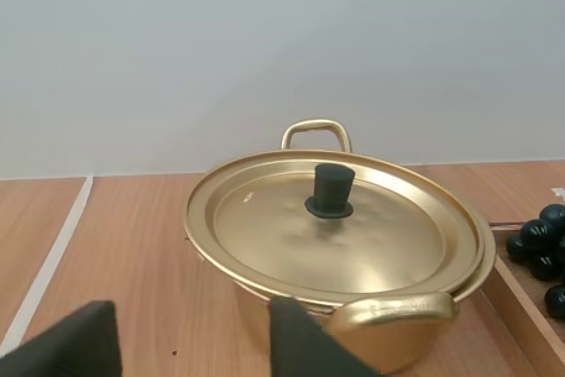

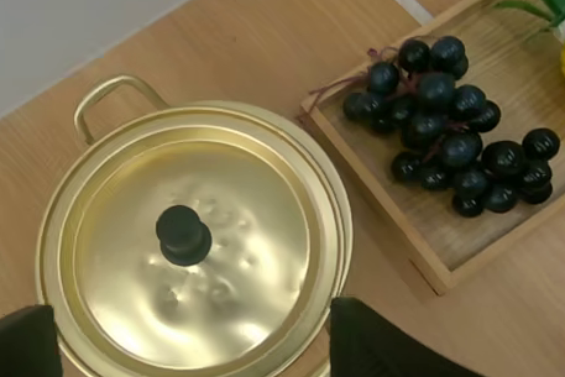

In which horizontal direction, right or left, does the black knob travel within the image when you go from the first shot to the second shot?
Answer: left
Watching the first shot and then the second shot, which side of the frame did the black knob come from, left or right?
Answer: right
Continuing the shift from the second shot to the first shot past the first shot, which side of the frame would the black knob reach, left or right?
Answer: right
